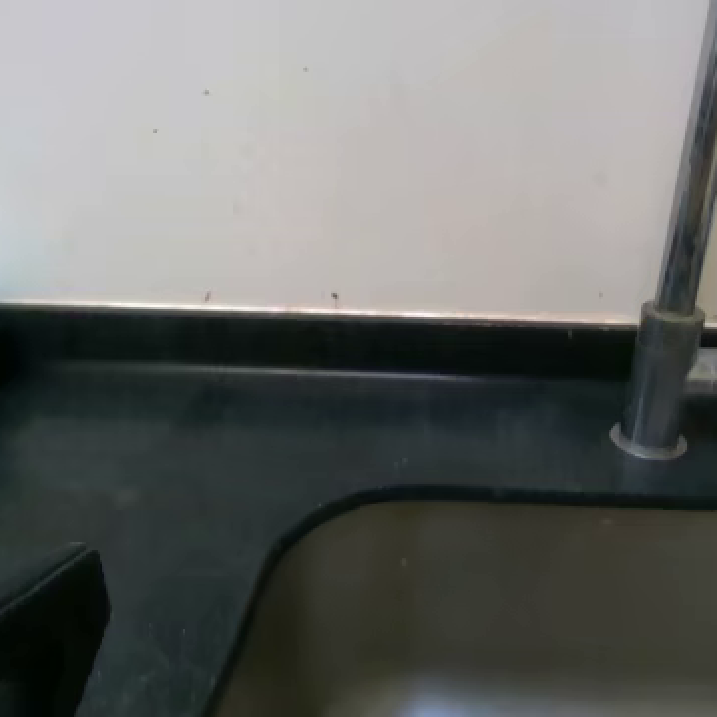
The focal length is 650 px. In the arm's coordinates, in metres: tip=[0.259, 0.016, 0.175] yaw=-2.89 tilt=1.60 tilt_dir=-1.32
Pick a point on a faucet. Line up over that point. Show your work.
Faucet: at (694, 238)
Spot straight below the gripper: below the image
Error right in the image ≈ 0.151 m
Error up in the image ≈ 0.294 m
Image right, in the arm's axes = (cos(yaw), sin(yaw)) = (cos(-2.89), sin(-2.89)) = (-0.969, -0.249)
Image up, in the arm's axes = (-sin(yaw), cos(yaw)) = (0.249, -0.969)
Move = error right * image right + error up * image up = 0.151 * (-0.969, -0.249) + 0.294 * (0.249, -0.969) = (-0.073, -0.322) m
Target = tip + move = (0.259, 0.016) + (-0.073, -0.322) = (0.186, -0.306) m
Distance to move = sqrt((-0.073)^2 + (-0.322)^2) = 0.330 m
Lined up already (within 0.02 m)? 0.330 >= 0.02, so no
